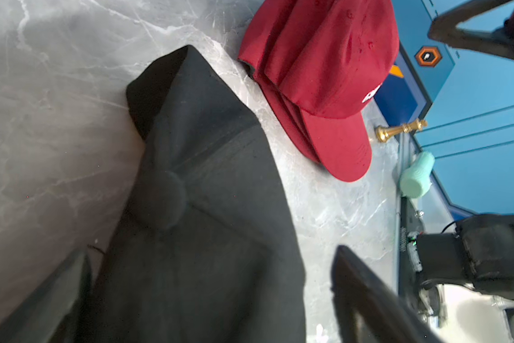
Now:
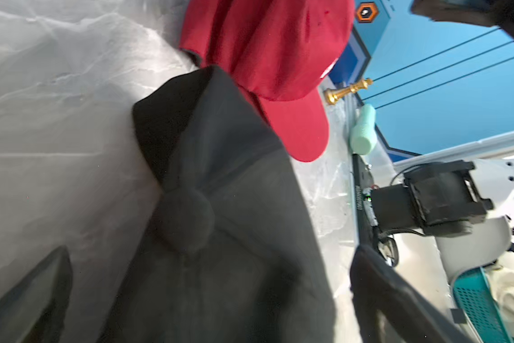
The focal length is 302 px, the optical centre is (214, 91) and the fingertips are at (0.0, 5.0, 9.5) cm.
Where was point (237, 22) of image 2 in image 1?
[287, 42]
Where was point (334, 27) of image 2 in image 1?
[376, 56]
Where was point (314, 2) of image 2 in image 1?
[357, 32]
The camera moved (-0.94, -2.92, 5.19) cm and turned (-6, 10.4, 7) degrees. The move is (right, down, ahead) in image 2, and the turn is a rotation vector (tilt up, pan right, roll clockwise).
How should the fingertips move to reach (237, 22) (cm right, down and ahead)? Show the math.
In image 1: (287, 42)
Lens distortion: small
With the camera's turn undone = (287, 42) rotated by (6, -10.4, -7) degrees = (224, 5)
Shift in y = 5 - 22 = -17 px
Pixels from centre = 5 - 91 = -86 px
Depth = (focal length × move down - pixels from centre × move ahead) / shift = (302 × (-2.92) - (-86) × 5.19) / (-17) = (-881.84 - (-446.34)) / (-17) = -435.5 / (-17) = 25.6 cm
Right of the camera ≈ 2.0 cm
Down from the camera ≈ -5.5 cm
From the fingertips = (right, down, depth) - fingertips = (2.0, -5.5, 25.6) - (0.0, 5.0, 9.5) = (2.0, -10.5, 16.1) cm
If I closed now, would that point be between the fingertips? no
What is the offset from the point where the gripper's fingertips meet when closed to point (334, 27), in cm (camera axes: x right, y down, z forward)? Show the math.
In image 1: (376, 56)
Lens distortion: small
With the camera's turn undone = (376, 56) rotated by (6, -10.4, -7) degrees = (307, 12)
Shift in x = 307 - 334 = -27 px
Pixels from centre = 307 - 214 = 93 px
Depth = (focal length × move right - pixels from centre × move ahead) / shift = (302 × (-0.94) - 93 × 5.19) / (-27) = (-283.88 - 482.67) / (-27) = -766.55 / (-27) = 28.4 cm
Right of the camera ≈ 11.2 cm
Down from the camera ≈ -5.7 cm
From the fingertips = (right, down, depth) - fingertips = (11.2, -5.7, 28.4) - (0.0, 5.0, 9.5) = (11.2, -10.7, 18.9) cm
If I closed now, would that point be between the fingertips? no
